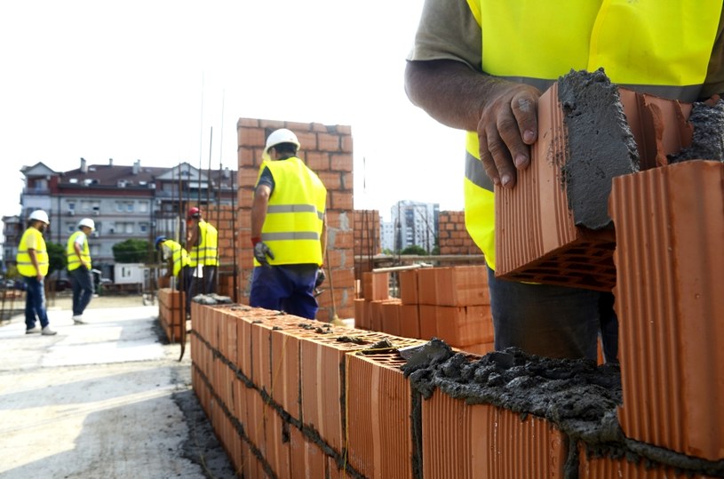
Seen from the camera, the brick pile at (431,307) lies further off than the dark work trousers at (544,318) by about 2.30 metres.
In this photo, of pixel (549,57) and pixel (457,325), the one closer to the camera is pixel (549,57).
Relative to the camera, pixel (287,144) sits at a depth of 5.29 metres.
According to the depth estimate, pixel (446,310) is 4.81 metres from the camera.
